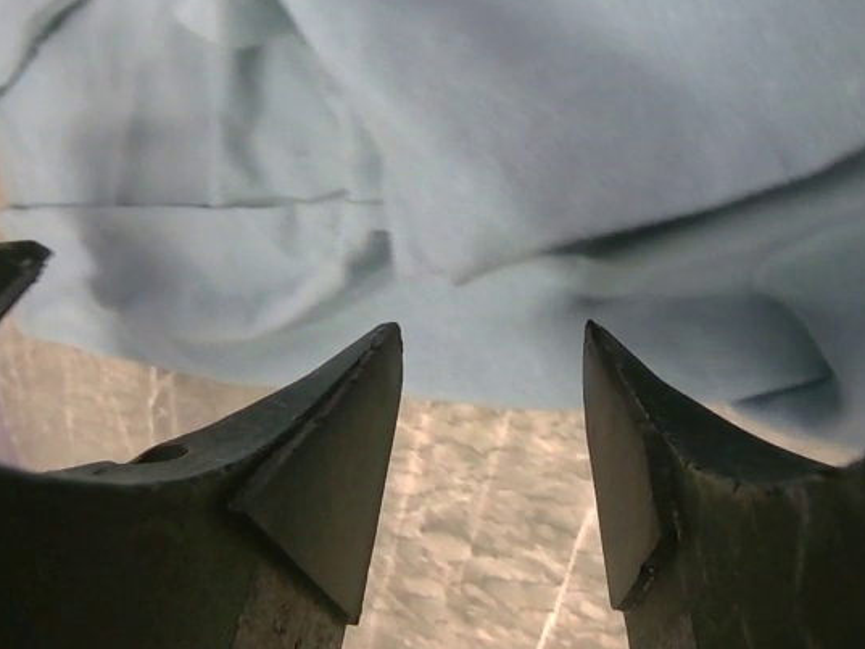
1. aim check on the cloth at [598, 92], tolerance 1 inch
(yes/no)
no
